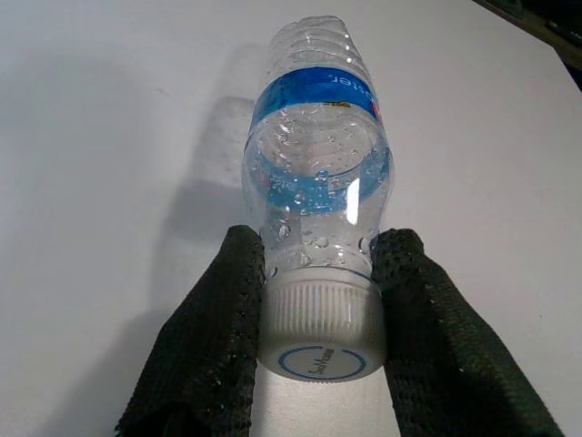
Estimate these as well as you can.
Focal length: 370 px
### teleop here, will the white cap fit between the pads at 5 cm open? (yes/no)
Yes

